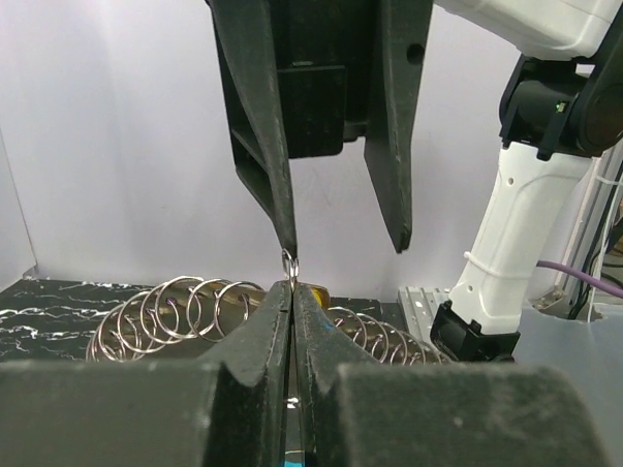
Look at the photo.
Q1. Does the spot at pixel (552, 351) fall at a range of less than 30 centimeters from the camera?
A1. No.

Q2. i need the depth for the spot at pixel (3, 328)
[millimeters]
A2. 629 millimeters.

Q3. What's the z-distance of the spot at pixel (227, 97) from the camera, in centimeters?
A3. 19.1 centimeters.

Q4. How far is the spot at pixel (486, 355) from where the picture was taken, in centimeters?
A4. 44.1 centimeters.

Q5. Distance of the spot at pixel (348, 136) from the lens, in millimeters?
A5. 230 millimeters.

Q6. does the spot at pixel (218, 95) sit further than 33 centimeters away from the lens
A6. Yes.

